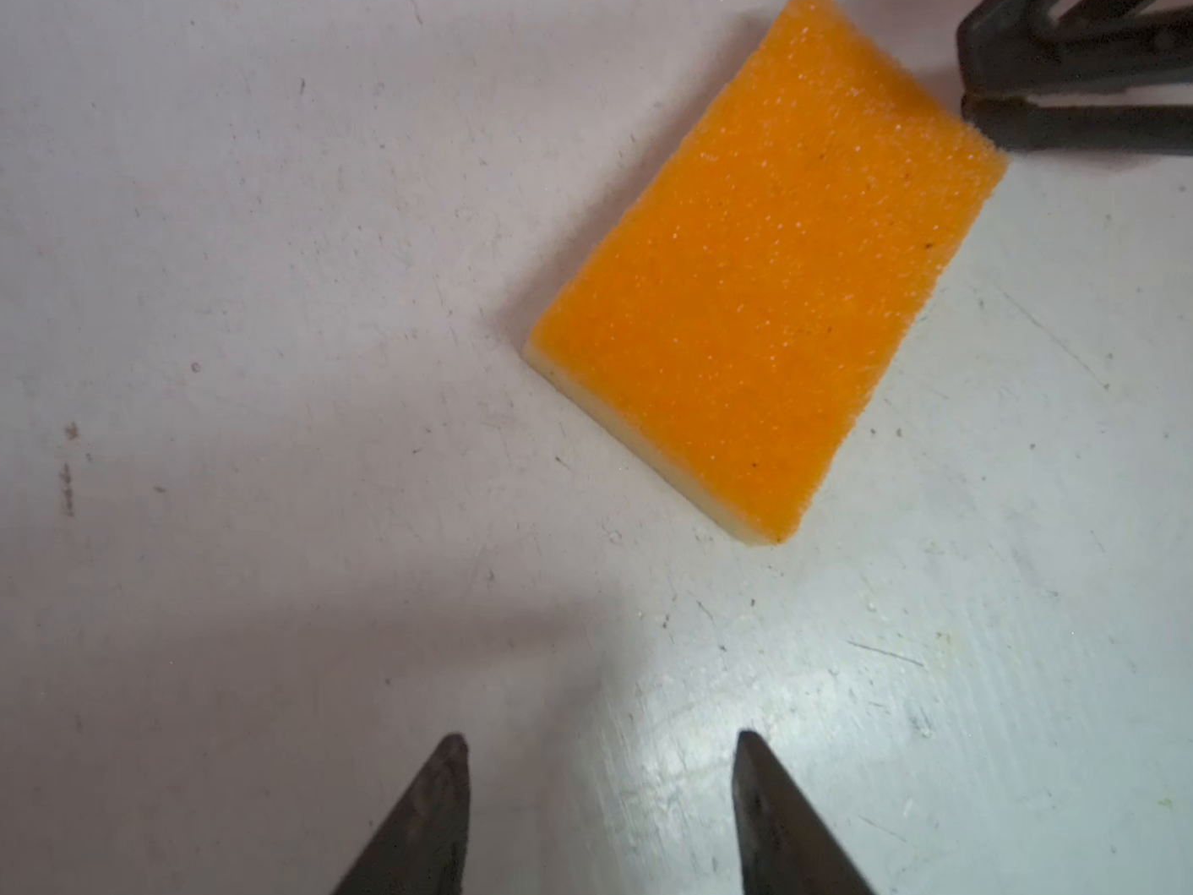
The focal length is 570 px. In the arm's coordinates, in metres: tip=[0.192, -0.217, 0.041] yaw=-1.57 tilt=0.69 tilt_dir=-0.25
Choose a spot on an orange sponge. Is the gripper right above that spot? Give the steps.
Orange sponge: pixel (727, 325)
Where the gripper would land: (564, 720)
Error right in the picture ≈ 0.034 m
Error up in the picture ≈ 0.082 m
Picture right, in the arm's axes = (cos(yaw), sin(yaw)) = (cos(-1.57), sin(-1.57)) = (0.001, -1.000)
Picture up, in the arm's axes = (-sin(yaw), cos(yaw)) = (1.000, 0.001)
Move = error right × picture right + error up × picture up = 0.034 × (0.001, -1.000) + 0.082 × (1.000, 0.001) = (0.082, -0.034) m
Goal = tip + move = (0.192, -0.217) + (0.082, -0.034) = (0.274, -0.251) m
Length of the move = √(0.082² + (-0.034)²) = 0.089 m
Lined up (within 0.02 m)? 0.089 ≥ 0.02, so no
